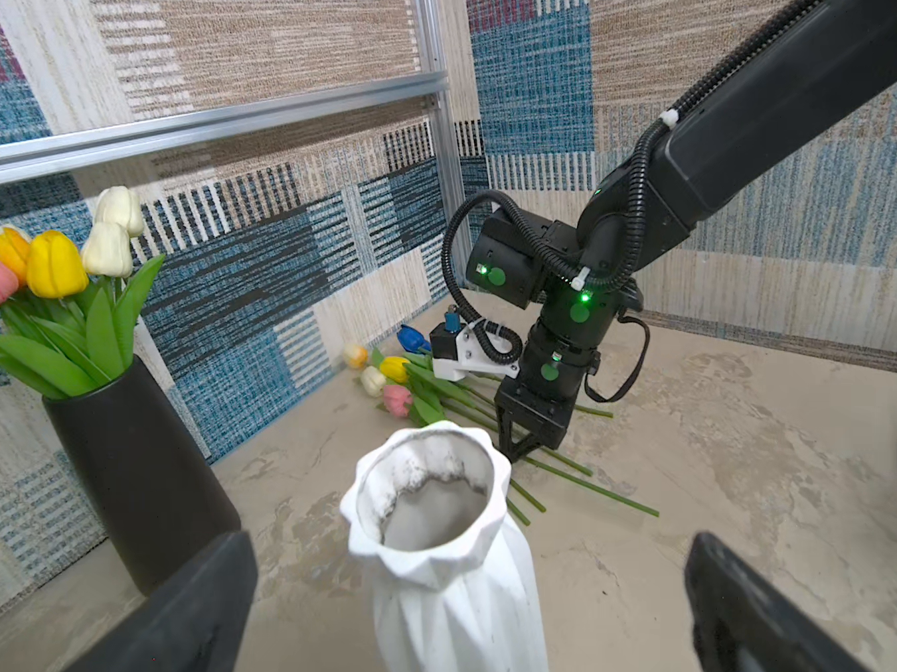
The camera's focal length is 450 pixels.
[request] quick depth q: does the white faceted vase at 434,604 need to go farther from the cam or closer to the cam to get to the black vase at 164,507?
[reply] Farther.
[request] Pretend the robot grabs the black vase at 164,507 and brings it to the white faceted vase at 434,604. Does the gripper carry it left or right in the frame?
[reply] Right.
